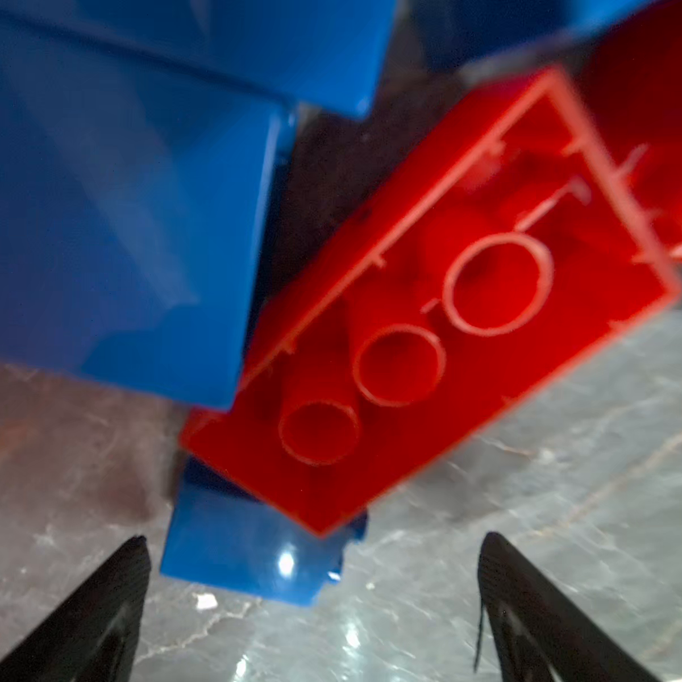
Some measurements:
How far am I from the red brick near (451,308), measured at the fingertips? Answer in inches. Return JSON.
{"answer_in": 2.9}
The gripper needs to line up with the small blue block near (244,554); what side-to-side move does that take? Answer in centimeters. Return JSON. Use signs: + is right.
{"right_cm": -1.6}
